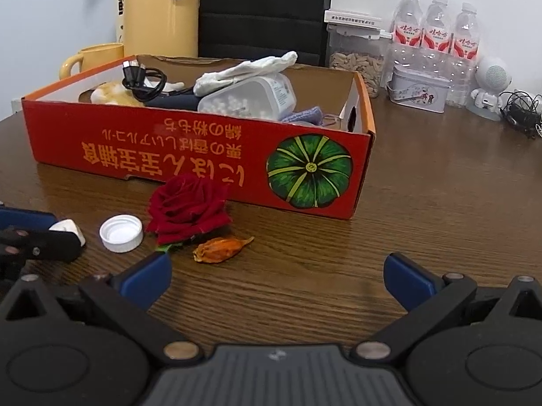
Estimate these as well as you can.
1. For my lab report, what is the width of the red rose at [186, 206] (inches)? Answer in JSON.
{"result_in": 2.0}
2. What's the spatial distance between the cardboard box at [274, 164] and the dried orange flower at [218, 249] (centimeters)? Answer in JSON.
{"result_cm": 7.1}
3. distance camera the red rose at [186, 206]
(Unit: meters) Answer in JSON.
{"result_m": 0.199}
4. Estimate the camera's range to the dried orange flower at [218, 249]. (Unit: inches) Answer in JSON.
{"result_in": 7.6}
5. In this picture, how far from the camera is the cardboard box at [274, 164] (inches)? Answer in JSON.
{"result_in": 8.9}
